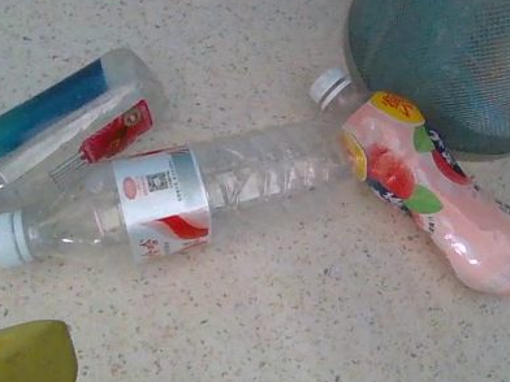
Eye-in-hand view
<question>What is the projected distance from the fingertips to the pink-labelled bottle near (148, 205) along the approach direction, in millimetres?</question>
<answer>183</answer>
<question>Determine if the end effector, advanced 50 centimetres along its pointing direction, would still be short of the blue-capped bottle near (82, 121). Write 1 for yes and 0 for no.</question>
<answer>0</answer>
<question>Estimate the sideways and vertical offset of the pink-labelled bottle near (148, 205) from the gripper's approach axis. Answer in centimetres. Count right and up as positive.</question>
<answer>[-9.9, -8.4]</answer>
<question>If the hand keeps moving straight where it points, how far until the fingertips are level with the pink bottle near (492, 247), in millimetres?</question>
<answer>217</answer>
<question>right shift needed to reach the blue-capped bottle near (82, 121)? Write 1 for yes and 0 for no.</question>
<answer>0</answer>
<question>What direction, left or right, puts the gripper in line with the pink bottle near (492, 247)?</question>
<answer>right</answer>
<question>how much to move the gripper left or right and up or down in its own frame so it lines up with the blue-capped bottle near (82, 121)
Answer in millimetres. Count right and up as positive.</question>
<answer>[-149, -49]</answer>
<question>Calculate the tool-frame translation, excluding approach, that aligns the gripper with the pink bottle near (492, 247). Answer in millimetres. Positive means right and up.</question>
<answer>[118, -139]</answer>
